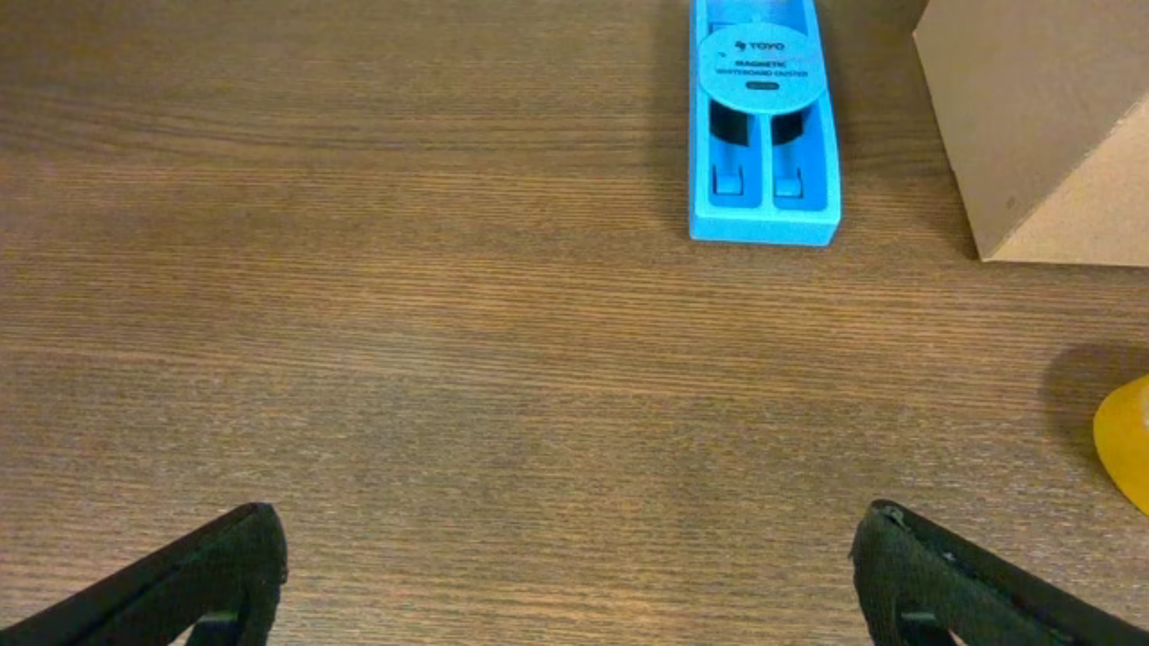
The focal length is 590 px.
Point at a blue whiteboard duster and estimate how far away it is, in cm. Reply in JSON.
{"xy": [763, 137], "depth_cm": 22.2}
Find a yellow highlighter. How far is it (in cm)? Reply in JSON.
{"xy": [1115, 442], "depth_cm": 17.4}
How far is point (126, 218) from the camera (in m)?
0.25
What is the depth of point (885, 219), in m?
0.23
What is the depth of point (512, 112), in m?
0.27
